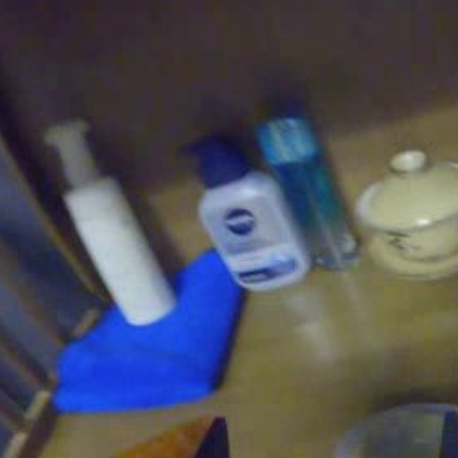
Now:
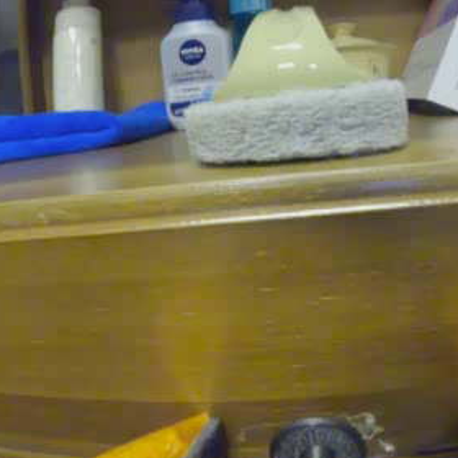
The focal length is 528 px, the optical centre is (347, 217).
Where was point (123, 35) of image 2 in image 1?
[151, 187]
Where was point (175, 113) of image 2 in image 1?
[252, 278]
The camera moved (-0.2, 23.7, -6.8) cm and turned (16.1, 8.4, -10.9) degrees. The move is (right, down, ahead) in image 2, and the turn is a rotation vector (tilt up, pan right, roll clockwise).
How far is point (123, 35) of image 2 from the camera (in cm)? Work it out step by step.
Match in image 1: (151, 187)
Lens distortion: too large to triangulate
Depth ≈ 43.4 cm
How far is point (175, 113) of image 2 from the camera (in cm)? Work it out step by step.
Match in image 1: (252, 278)
Lens distortion: too large to triangulate
Depth ≈ 41.6 cm
